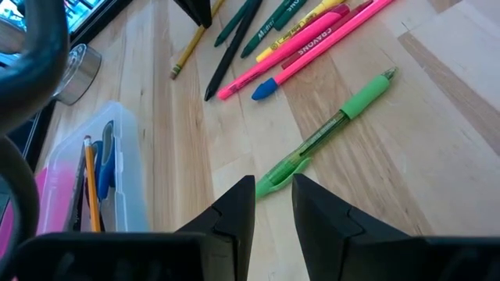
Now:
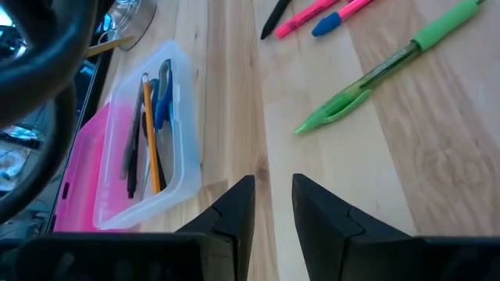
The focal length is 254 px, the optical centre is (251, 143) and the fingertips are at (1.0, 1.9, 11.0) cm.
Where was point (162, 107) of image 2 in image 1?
[107, 174]
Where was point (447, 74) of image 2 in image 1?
[374, 142]
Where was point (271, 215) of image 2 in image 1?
out of view
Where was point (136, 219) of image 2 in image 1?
out of view
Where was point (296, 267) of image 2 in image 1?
out of view
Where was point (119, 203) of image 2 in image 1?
out of view
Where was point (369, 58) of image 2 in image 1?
[306, 123]
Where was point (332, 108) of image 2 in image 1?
[276, 177]
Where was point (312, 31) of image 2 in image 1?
[251, 96]
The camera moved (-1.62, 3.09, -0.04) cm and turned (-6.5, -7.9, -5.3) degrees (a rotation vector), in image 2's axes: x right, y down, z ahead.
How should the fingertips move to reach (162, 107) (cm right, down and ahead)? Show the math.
In image 1: (107, 174)
Lens distortion: small
Without the rotation = (107, 174) rotated by (6.5, 7.9, 5.3) degrees = (150, 133)
Disparity in y = 133 − 107 = 26 px
Pixels from centre = 133 − 143 = -10 px
Depth = (focal length × move down − pixels from centre × move ahead) / disparity = (254 × 3.09 − (-10) × (-0.04)) / 26 = (784.86 − 0.4) / 26 = 784.46 / 26 = 30.2 cm
Right of the camera = (x − centre x) × depth / focal length = (162 − 251) × 30.2 / 254 = -10.6 cm
Down from the camera = (y − centre y) × depth / focal length = (107 − 143) × 30.2 / 254 = -4.3 cm
From the fingertips = (right, down, depth) − fingertips = (-10.6, -4.3, 30.2) − (1.0, 1.9, 11.0) = (-11.6, -6.2, 19.2) cm
Would the fingertips close on that exact spot? no
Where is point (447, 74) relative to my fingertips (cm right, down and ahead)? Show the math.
In image 1: (374, 142)
Lens distortion: small
Without the rotation = (374, 142) rotated by (6.5, 7.9, 5.3) degrees = (422, 126)
Disparity in y = 126 − 74 = 52 px
Pixels from centre = 126 − 143 = -17 px
Depth = (focal length × move down − pixels from centre × move ahead) / disparity = (254 × 3.09 − (-17) × (-0.04)) / 52 = (784.86 − 0.68) / 52 = 784.18 / 52 = 15.1 cm
Right of the camera = (x − centre x) × depth / focal length = (447 − 251) × 15.1 / 254 = 11.7 cm
Down from the camera = (y − centre y) × depth / focal length = (74 − 143) × 15.1 / 254 = -4.1 cm
From the fingertips = (right, down, depth) − fingertips = (11.7, -4.1, 15.1) − (1.0, 1.9, 11.0) = (10.7, -6.0, 4.1) cm
Would the fingertips close on that exact spot? no
